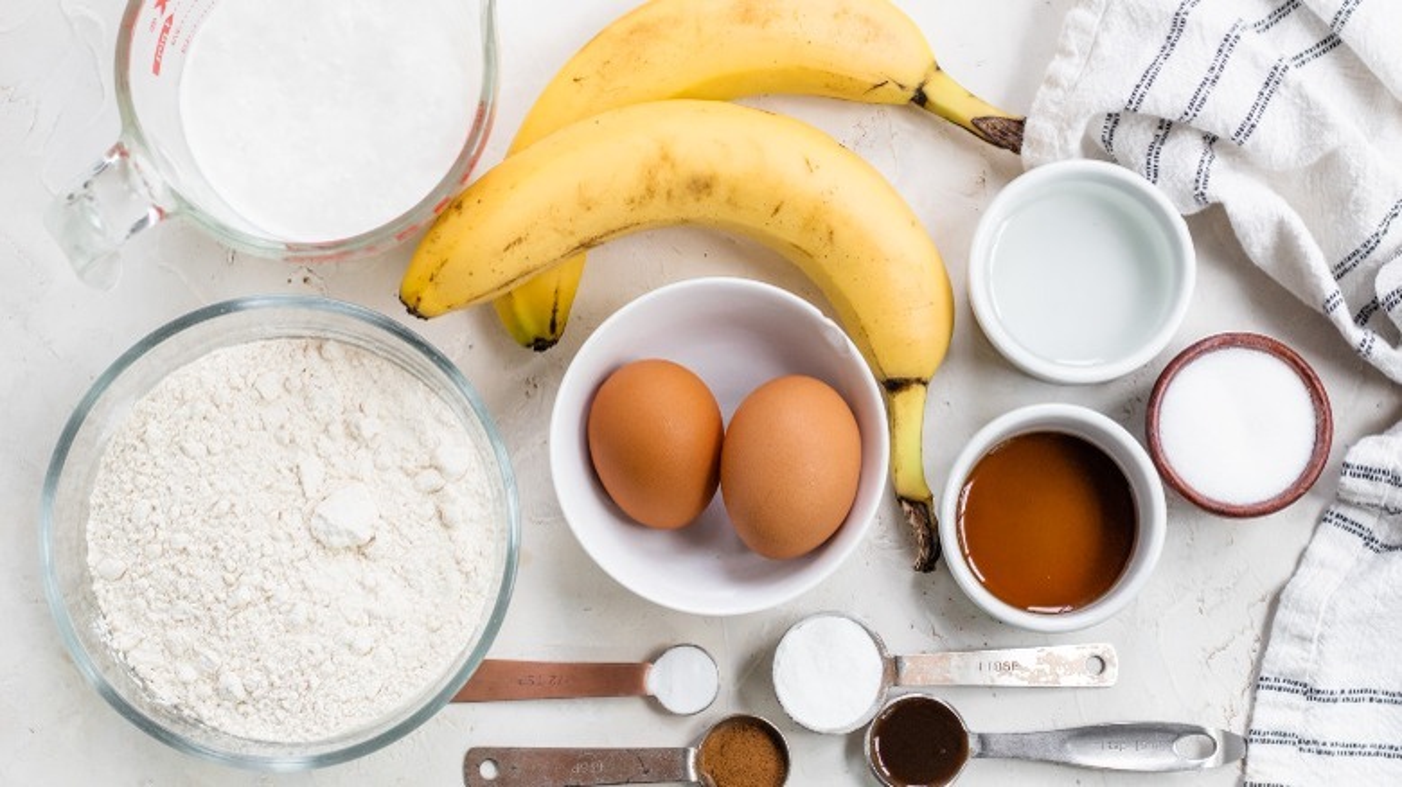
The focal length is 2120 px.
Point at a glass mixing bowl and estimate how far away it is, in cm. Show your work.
Position in the image: (112, 415)
Edges: (83, 674), (435, 351)
Apparent size = √((435 - 83)² + (674 - 351)²) = 478 px
Physical size ≈ 15.2 cm
Distance from the camera = focal length × physical size / apparent size = 2120 × 15.2 / 478 = 67.4 cm
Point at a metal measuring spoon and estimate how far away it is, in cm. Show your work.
Position in the image: (951, 744)
Edges: (869, 741), (1242, 748)
Apparent size = √((1242 - 869)² + (748 - 741)²) = 373 px
Physical size ≈ 12.3 cm
Distance from the camera = focal length × physical size / apparent size = 2120 × 12.3 / 373 = 69.9 cm
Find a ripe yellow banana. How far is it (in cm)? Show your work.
Position in the image: (734, 198)
Edges: (491, 171), (949, 306)
Apparent size = √((949 - 491)² + (306 - 171)²) = 477 px
Physical size ≈ 15.0 cm
Distance from the camera = focal length × physical size / apparent size = 2120 × 15.0 / 477 = 66.7 cm
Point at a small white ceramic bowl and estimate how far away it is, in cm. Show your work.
Position in the image: (730, 369)
Edges: (669, 606), (752, 282)
Apparent size = √((752 - 669)² + (606 - 282)²) = 334 px
Physical size ≈ 10.6 cm
Distance from the camera = focal length × physical size / apparent size = 2120 × 10.6 / 334 = 67.3 cm
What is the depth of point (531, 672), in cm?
69.9
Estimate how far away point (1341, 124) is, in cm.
68.7
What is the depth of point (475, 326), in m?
0.712
